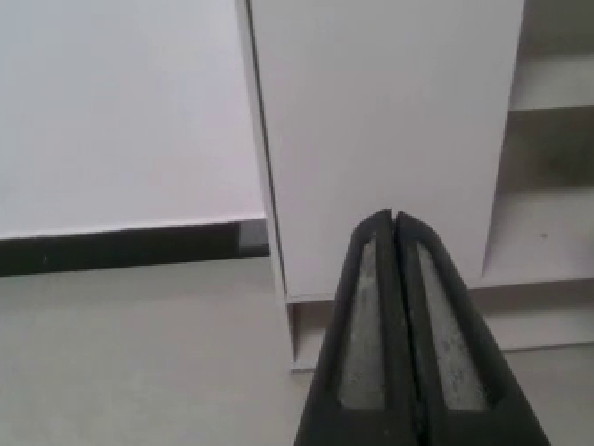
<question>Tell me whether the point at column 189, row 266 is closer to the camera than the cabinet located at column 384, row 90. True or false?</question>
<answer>False.</answer>
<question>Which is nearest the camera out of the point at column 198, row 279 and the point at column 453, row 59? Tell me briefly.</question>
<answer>The point at column 453, row 59 is closer.</answer>
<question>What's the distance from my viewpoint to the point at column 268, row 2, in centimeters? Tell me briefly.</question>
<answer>I'd say 45.1 cm.</answer>
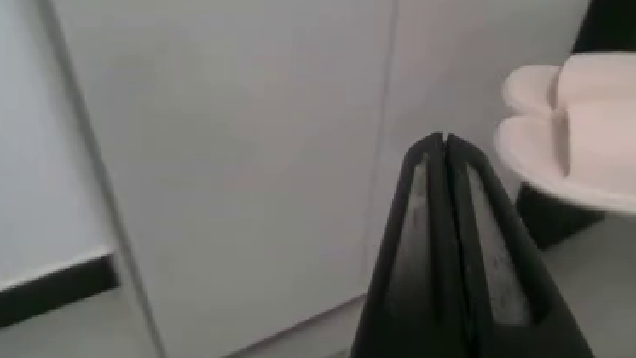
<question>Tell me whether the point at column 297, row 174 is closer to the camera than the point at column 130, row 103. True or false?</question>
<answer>False.</answer>
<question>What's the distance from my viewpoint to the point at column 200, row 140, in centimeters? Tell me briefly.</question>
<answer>I'd say 38.2 cm.</answer>
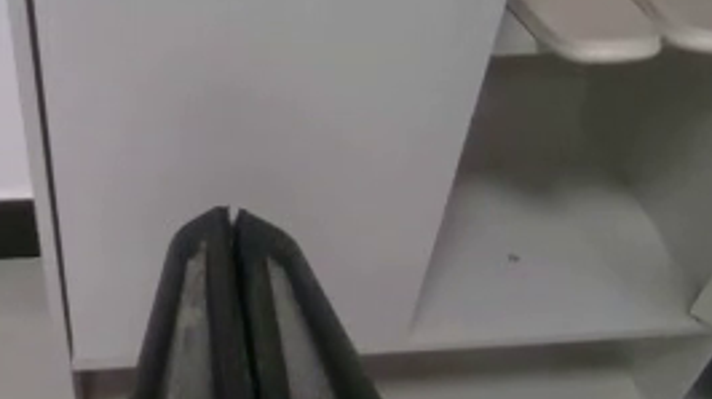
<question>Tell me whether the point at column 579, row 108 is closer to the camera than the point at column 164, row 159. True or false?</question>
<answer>False.</answer>
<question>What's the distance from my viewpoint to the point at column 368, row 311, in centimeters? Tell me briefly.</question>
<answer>I'd say 55.0 cm.</answer>
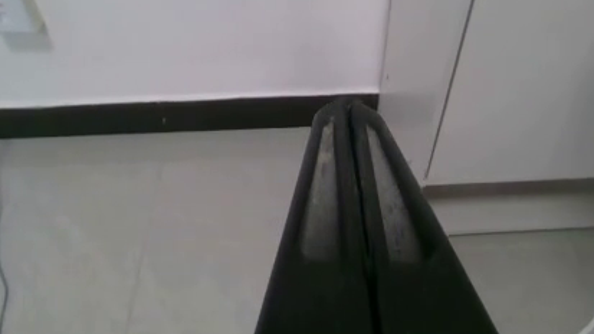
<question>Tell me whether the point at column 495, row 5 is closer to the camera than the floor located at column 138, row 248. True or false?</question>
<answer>True.</answer>
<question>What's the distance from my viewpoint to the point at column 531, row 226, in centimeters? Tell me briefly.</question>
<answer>I'd say 66.1 cm.</answer>
